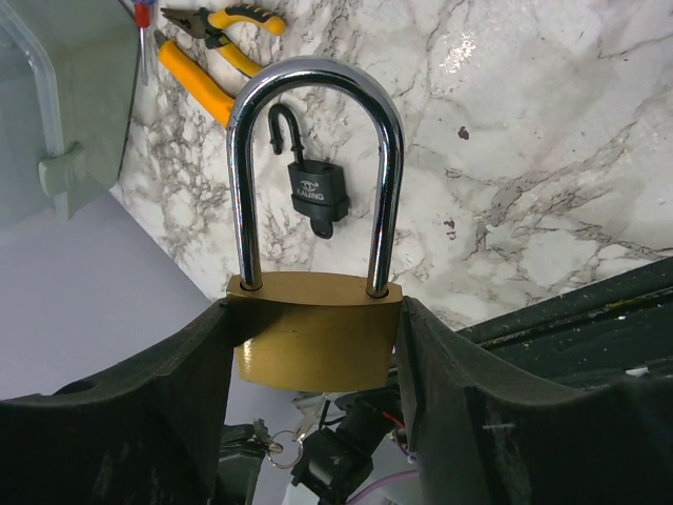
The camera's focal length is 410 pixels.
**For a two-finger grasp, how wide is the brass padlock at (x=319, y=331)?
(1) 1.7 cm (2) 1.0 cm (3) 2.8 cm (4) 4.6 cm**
(4) 4.6 cm

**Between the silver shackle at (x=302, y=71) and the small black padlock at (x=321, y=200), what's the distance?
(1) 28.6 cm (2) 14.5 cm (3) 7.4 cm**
(1) 28.6 cm

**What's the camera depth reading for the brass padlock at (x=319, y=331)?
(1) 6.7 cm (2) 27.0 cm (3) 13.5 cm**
(3) 13.5 cm

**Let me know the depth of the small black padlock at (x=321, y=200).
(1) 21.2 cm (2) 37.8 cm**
(2) 37.8 cm

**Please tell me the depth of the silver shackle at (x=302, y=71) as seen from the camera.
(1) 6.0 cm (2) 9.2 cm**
(2) 9.2 cm

